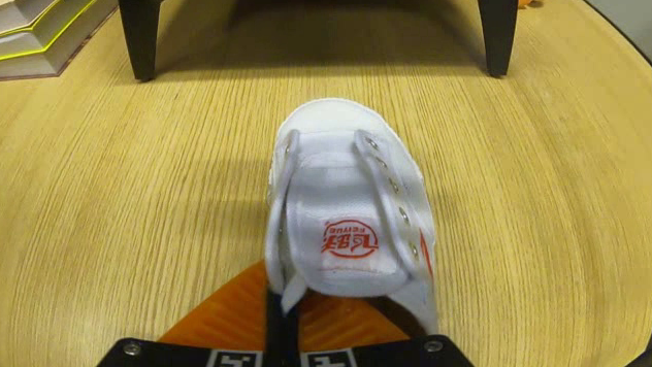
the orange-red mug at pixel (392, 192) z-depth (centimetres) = Not in this picture.
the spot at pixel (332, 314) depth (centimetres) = 10.9
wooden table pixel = (75, 194)
